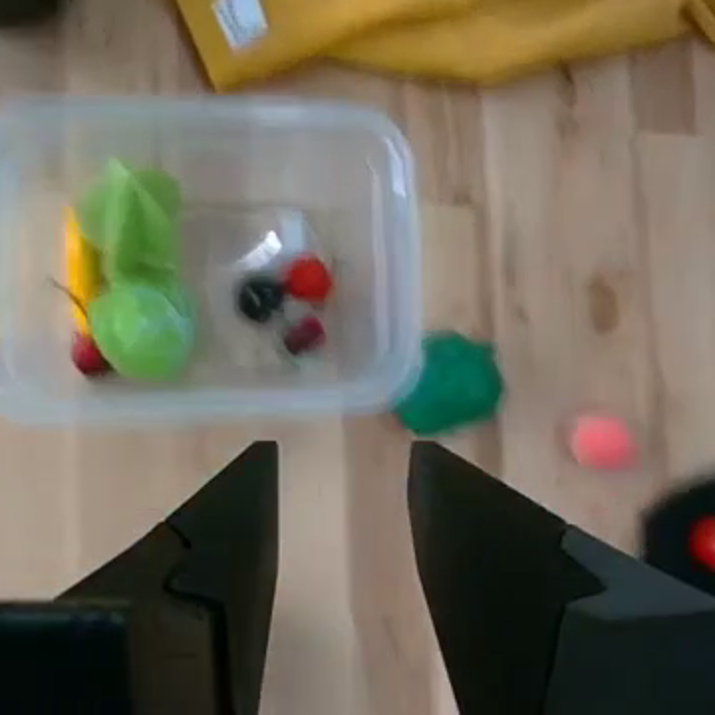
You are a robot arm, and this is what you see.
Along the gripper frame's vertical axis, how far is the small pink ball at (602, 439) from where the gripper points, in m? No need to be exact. The gripper should go 0.09 m down.
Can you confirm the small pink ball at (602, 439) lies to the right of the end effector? Yes
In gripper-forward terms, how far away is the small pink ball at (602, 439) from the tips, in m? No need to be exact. Close to 0.20 m.
